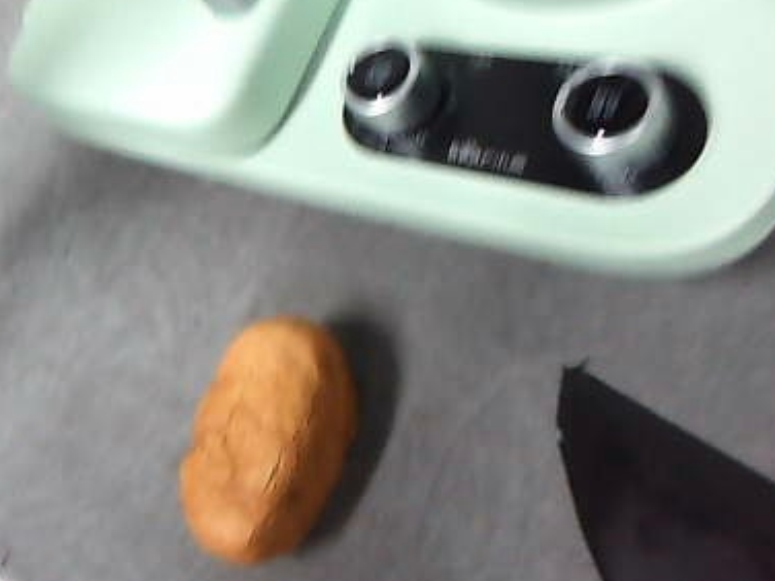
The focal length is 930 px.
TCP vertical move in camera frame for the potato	Down
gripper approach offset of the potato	0.18 m
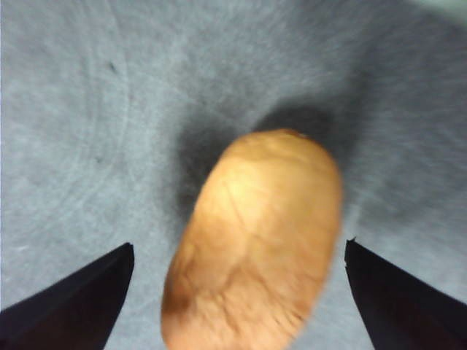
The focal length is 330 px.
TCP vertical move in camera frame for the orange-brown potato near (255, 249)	Up
